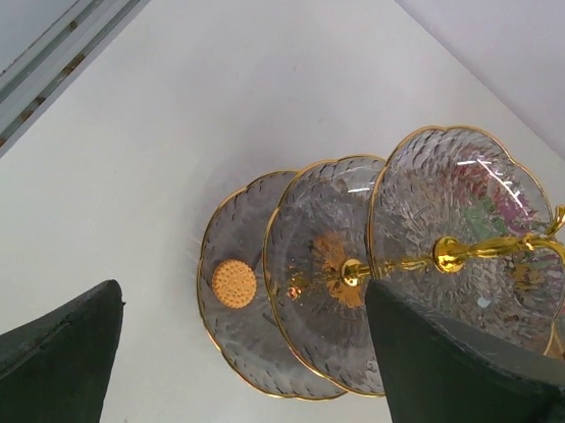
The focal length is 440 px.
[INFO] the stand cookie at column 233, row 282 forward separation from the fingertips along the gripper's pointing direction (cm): 16.7
